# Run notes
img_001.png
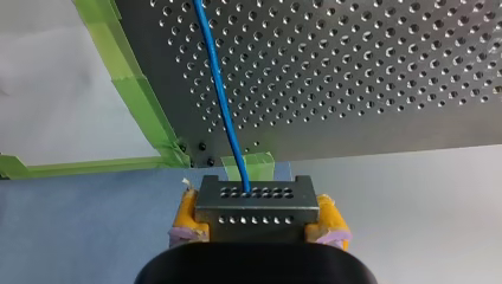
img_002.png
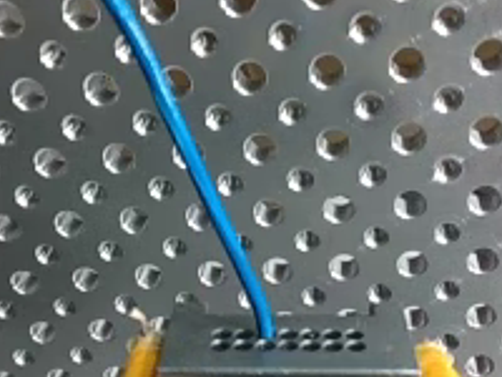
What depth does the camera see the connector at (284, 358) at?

The connector at (284, 358) sits about 4.5 inches away.

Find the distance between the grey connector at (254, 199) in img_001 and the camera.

The depth is 4.7 inches.

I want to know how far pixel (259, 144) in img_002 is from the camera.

The camera is 8.3 inches from pixel (259, 144) in img_002.

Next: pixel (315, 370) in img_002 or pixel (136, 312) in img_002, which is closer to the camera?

Closer: pixel (315, 370) in img_002

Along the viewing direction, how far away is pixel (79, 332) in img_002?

It's roughly 9.6 inches from the lens.

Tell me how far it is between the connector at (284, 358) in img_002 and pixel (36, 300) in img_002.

Around 5.7 inches, point to point.

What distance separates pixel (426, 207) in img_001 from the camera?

That's 22.9 inches.

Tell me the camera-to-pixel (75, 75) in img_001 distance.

I'd estimate 16.3 inches.

